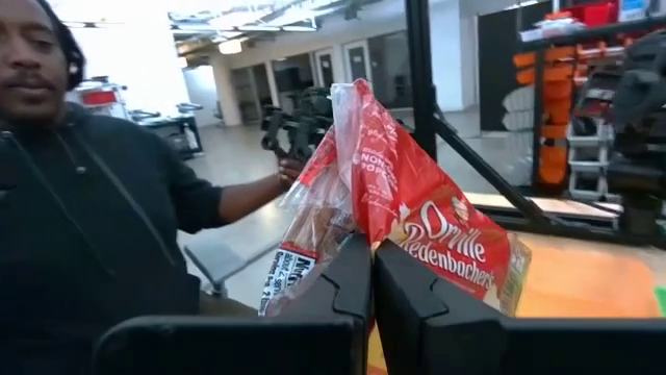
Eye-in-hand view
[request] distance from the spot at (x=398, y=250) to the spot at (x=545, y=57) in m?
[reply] 2.56 m
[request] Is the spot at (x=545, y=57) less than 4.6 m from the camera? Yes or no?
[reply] yes
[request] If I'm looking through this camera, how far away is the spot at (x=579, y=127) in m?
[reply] 1.96 m
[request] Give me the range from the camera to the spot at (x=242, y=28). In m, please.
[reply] 5.40 m
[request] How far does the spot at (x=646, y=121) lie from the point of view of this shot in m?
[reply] 0.41 m
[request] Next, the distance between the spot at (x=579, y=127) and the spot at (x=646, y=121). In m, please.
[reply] 1.90 m
